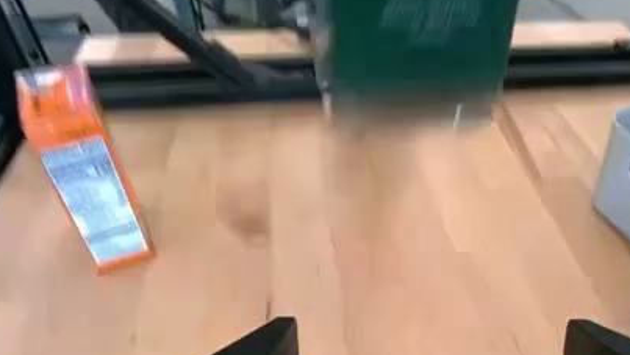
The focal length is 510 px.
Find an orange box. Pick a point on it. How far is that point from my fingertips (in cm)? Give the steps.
Where the fingertips would meet: pixel (437, 341), depth ≈ 10.9 cm
Orange box: pixel (66, 132), depth ≈ 29.8 cm
Forward = object depth - fingertip depth = 29.8 - 10.9 = 18.9 cm
Right of the fingertips ≈ -20.1 cm
Down from the fingertips ≈ -9.1 cm
Distance = sqrt(forward^2 + right^2 + down^2) = sqrt(18.9^2 + (-20.1)^2 + (-9.1)^2) = 29.1 cm
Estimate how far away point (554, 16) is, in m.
2.943
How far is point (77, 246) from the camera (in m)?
0.391
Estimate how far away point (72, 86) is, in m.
0.315
